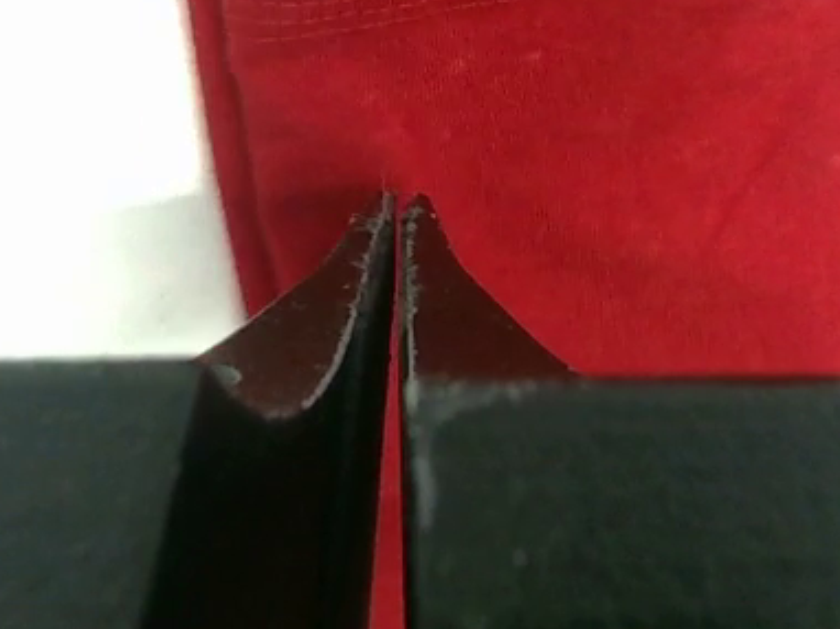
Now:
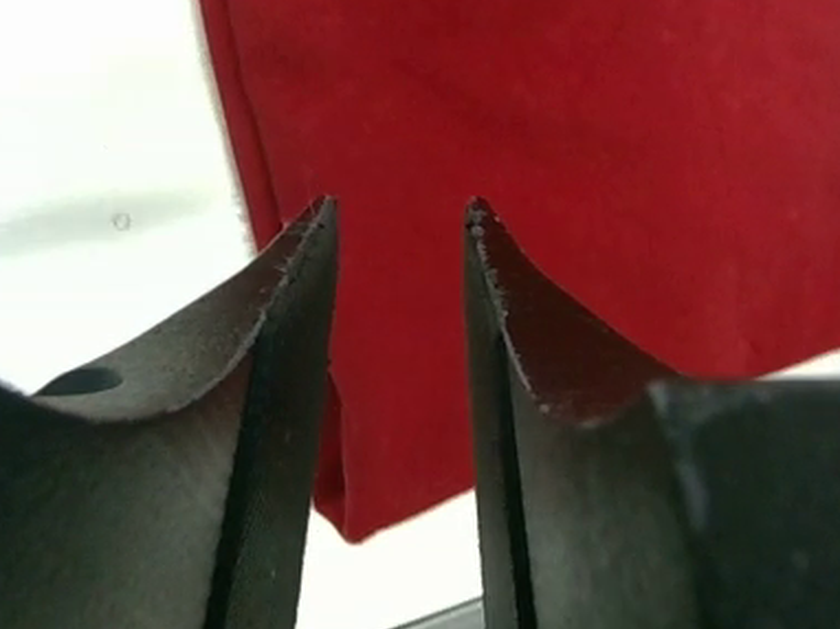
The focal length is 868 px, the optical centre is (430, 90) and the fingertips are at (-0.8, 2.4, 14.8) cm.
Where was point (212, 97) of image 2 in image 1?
[219, 242]
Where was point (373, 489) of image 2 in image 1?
out of view
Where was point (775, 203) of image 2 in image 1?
out of view
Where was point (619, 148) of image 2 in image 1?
[755, 300]
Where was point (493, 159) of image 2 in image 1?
[595, 316]
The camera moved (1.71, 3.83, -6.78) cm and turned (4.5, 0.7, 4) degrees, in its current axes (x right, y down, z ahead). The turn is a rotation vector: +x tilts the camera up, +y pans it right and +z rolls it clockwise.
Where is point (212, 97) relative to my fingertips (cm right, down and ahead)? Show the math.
Match in image 1: (219, 242)
Lens distortion: small
Corrected for the turn = (219, 242) rotated by (-4.5, -0.7, -4) degrees = (218, 329)
Disparity in y = 329 - 97 = 232 px
Pixels from centre = 329 - 90 = 239 px
Depth = (focal length * move down - pixels from centre * move ahead) / disparity = (868 * 3.83 - 239 * (-6.78)) / 232 = (3324.44 - (-1620.42)) / 232 = 4944.86 / 232 = 21.3 cm
Right of the camera = (x - centre x) * depth / focal length = (212 - 430) * 21.3 / 868 = -5.3 cm
Down from the camera = (y - centre y) * depth / focal length = (97 - 90) * 21.3 / 868 = 0.2 cm
From the fingertips = (right, down, depth) - fingertips = (-5.3, 0.2, 21.3) - (-0.8, 2.4, 14.8) = (-4.5, -2.2, 6.5) cm
Between the fingers? no
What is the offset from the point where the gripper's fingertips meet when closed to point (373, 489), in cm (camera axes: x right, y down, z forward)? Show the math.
Match in image 1: out of view, so can't triangulate
Estimated depth: about 23.5 cm
Right of the camera: about -1.6 cm
Down from the camera: about 11.0 cm
From the fingertips = (right, down, depth) - fingertips = (-1.6, 11.0, 23.5) - (-0.8, 2.4, 14.8) = (-0.8, 8.6, 8.7) cm
Between the fingers? no
